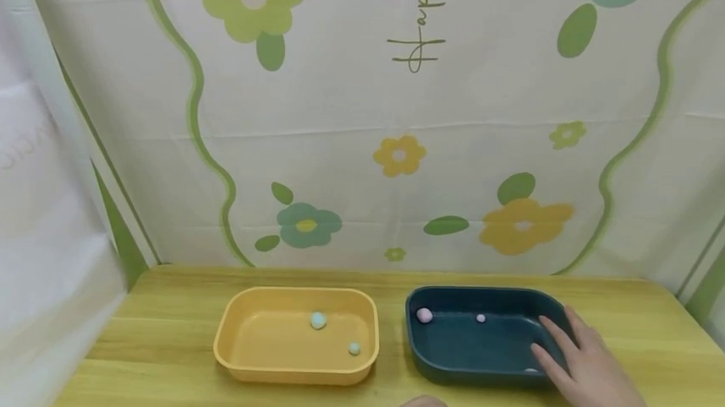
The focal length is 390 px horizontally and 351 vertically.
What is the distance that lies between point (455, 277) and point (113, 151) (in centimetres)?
67.7

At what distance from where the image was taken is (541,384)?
60.4 cm

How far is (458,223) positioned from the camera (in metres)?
0.724

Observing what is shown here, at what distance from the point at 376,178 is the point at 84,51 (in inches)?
18.71

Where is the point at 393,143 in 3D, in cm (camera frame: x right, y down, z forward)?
(4.6, -10.1, 60.7)

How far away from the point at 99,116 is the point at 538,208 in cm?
73.6

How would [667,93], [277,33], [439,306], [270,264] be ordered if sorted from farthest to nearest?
[270,264] > [439,306] > [667,93] > [277,33]

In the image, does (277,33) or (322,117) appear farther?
(322,117)

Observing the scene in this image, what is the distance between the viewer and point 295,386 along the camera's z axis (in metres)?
0.578

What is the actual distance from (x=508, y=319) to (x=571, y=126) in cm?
36.1

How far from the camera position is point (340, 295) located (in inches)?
27.29

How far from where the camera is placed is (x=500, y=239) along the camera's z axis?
742mm

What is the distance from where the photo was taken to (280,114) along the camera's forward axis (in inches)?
22.44

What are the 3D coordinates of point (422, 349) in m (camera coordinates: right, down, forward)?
(0.097, 0.267, 0.662)

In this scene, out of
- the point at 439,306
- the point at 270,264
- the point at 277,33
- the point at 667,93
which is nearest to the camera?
the point at 277,33

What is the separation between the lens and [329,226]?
0.727 m

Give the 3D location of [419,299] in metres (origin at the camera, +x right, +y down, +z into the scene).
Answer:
(0.097, 0.185, 0.700)

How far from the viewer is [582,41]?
513 mm

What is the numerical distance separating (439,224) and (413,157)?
0.165m

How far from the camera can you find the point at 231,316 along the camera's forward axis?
636mm

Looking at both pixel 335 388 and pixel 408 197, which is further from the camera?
pixel 408 197

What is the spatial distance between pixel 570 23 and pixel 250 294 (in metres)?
0.630
